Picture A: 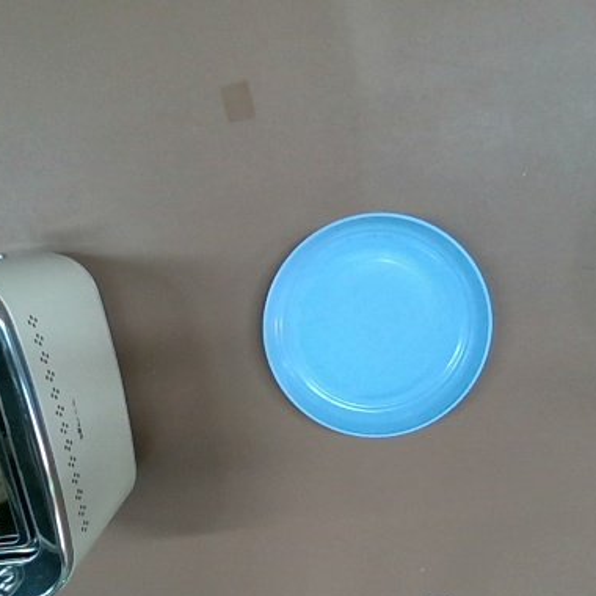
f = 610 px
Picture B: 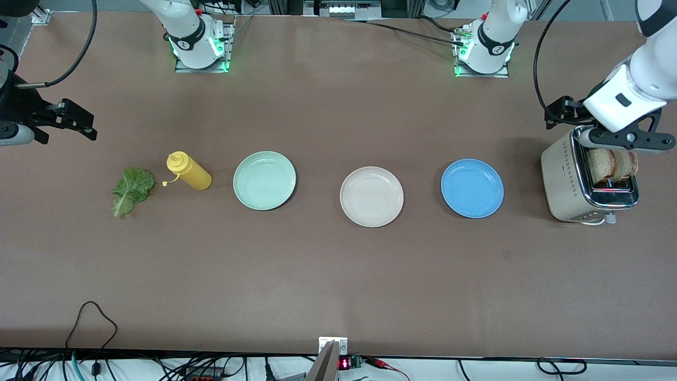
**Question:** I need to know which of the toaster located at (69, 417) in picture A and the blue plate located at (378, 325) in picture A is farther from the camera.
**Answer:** blue plate

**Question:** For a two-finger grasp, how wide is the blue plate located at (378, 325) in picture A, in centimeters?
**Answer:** 20.0

